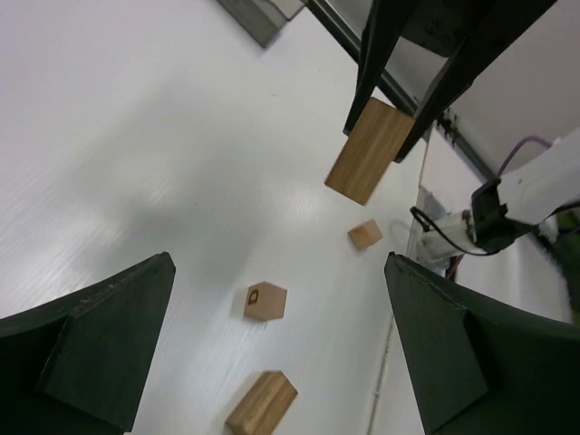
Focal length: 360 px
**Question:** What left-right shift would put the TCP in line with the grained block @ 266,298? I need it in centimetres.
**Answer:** Left 1.9 centimetres

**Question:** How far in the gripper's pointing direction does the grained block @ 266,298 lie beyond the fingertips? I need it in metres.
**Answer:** About 0.082 metres

